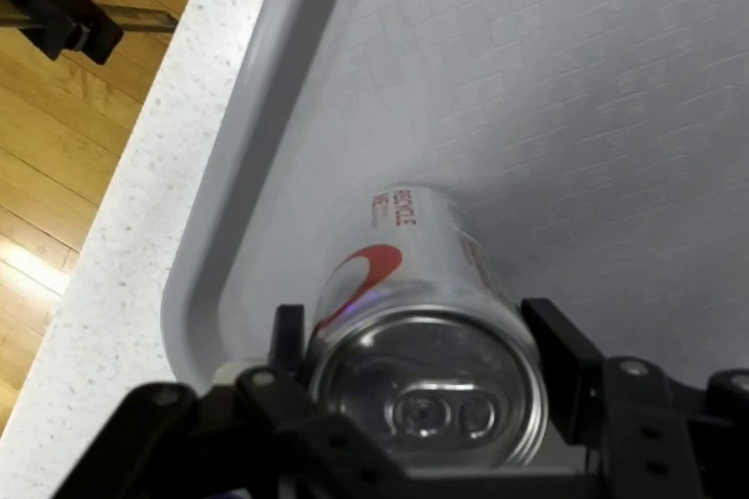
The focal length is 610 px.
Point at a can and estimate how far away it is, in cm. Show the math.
Pixel: (423, 346)
Edges: (314, 327), (526, 327)
Size in pixels = 526 − 314 = 212 px
Physical size ≈ 4.9 cm
Distance = focal length × physical size ÷ size in pixels = 610 × 4.9 ÷ 212 = 14.1 cm
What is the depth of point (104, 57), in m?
0.324
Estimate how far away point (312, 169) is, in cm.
23.2
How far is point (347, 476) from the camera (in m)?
0.084
